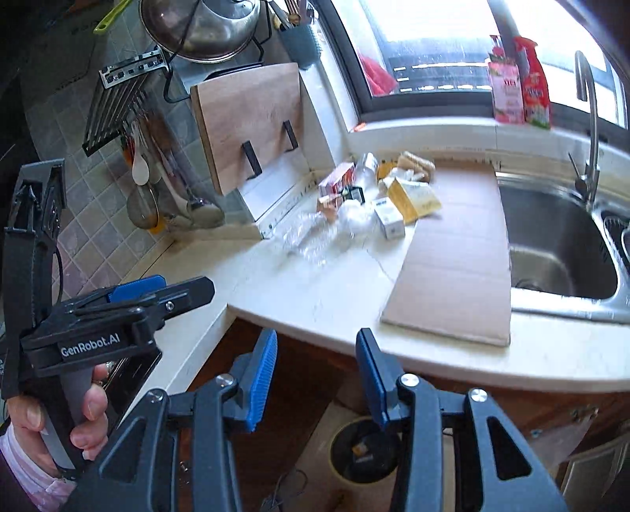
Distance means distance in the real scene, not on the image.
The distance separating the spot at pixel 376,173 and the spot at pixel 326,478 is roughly 107.6 centimetres.
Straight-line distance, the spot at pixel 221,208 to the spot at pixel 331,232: 29.2 centimetres.
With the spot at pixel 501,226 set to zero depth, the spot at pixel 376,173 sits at 24.7 centimetres.
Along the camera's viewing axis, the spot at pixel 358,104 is 67.8 centimetres out.
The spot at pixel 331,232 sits 47.6 centimetres from the camera.
